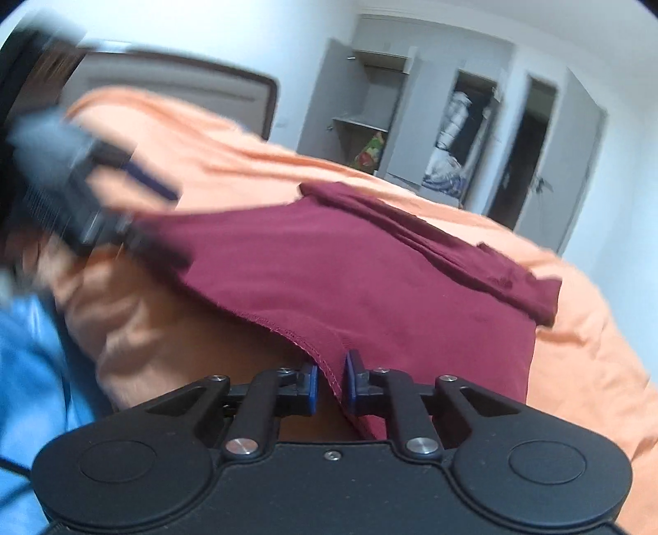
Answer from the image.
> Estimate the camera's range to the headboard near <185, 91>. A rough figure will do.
about 5 ft
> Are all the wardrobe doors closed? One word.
No
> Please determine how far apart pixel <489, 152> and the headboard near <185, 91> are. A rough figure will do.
about 9 ft
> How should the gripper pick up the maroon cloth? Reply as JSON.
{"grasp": "pinch an edge or fold", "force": "gentle", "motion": "lift slowly to avoid dragging the bedding"}
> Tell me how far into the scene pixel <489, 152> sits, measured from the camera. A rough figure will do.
about 8 ft
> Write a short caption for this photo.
A robotic gripper holds the edge of a maroon cloth over a bed with orange bedding.
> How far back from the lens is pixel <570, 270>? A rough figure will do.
about 2 ft
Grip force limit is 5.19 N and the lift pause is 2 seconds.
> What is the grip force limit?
5.19 N
